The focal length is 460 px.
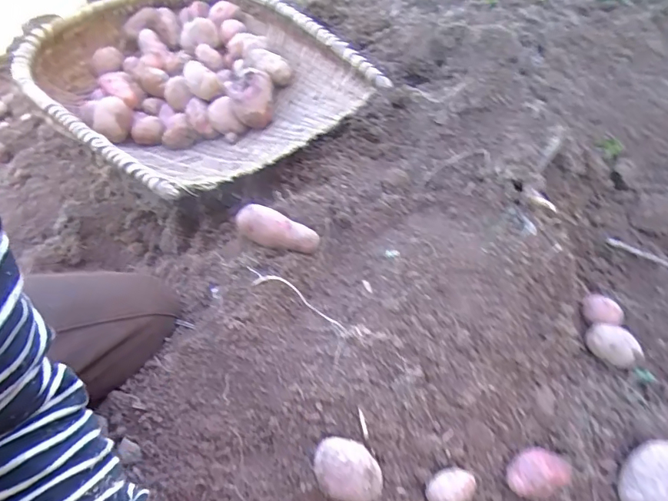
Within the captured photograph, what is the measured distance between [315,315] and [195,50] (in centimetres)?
62.7

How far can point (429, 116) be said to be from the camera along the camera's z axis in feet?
2.237

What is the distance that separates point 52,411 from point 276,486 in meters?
0.194

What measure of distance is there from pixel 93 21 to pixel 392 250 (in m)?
0.808

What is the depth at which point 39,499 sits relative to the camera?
271mm

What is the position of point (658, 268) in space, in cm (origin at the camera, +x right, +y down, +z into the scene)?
(41.8, 2.3, 57.0)

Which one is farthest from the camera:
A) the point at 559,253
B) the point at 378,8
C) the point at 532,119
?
the point at 378,8

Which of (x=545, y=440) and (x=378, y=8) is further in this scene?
(x=378, y=8)

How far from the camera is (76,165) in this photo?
818 millimetres

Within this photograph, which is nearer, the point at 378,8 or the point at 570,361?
the point at 570,361

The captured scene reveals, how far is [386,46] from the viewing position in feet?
3.002

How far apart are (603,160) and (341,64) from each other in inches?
16.23

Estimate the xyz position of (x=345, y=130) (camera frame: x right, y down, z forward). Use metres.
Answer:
(0.019, -0.191, 0.730)

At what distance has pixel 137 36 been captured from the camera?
92.8 centimetres

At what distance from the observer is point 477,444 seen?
0.412 metres

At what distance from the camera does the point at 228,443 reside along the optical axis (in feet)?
1.376

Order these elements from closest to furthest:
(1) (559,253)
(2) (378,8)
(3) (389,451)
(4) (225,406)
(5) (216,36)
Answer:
(3) (389,451)
(4) (225,406)
(1) (559,253)
(5) (216,36)
(2) (378,8)

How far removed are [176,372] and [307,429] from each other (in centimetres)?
15.0

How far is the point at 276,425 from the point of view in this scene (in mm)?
414

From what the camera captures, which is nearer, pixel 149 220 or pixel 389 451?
pixel 389 451

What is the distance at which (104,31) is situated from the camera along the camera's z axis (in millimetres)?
933

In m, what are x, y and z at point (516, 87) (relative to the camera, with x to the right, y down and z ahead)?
(0.262, -0.233, 0.650)

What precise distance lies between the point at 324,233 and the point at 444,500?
319 mm
